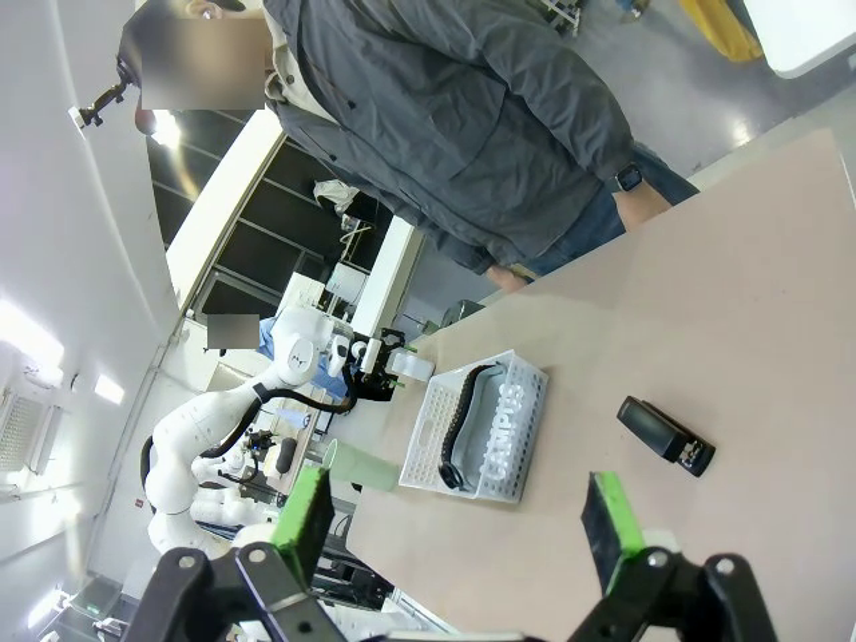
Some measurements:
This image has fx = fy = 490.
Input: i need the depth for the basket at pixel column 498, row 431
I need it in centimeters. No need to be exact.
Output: Depth: 66 centimeters.
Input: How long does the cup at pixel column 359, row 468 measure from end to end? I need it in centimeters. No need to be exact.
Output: I'd put the cup at pixel column 359, row 468 at 17 centimeters.
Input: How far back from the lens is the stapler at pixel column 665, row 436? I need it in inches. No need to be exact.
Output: It's about 16 inches away.
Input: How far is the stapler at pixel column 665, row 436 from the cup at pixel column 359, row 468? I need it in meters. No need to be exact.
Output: Looks like 0.73 meters.
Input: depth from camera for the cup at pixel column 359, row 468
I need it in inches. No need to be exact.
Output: 39 inches.
